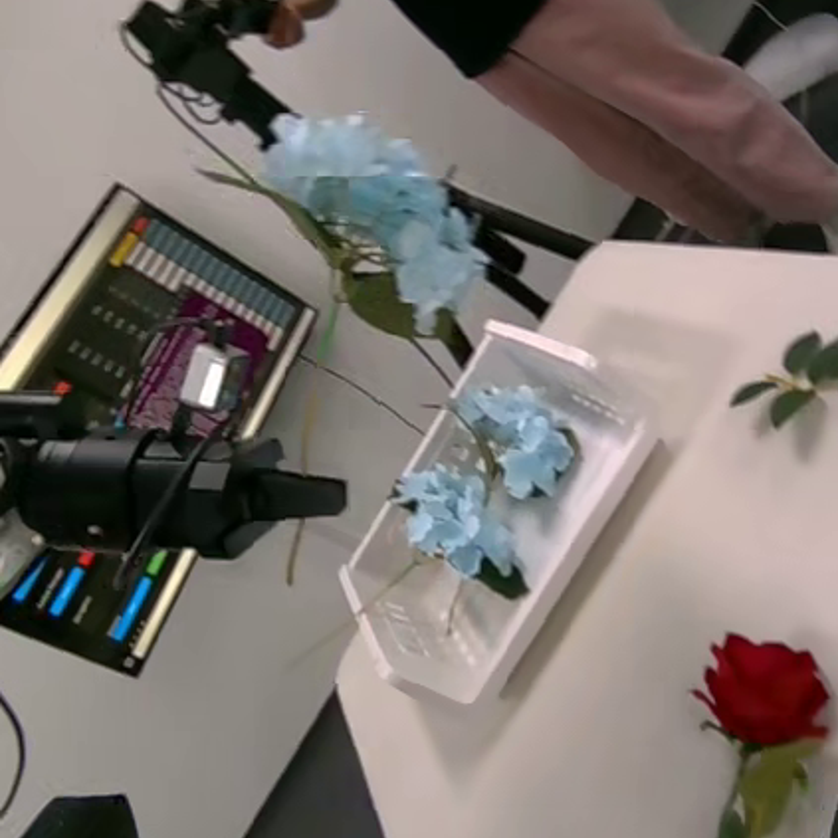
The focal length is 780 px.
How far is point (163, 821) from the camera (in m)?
2.69
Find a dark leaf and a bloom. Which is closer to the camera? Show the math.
Dark leaf: at (787, 405), depth ≈ 61.7 cm
Bloom: at (747, 692), depth ≈ 48.3 cm
Depths: 48.3 < 61.7
Answer: bloom
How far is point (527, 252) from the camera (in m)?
2.55
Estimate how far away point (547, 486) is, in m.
0.84
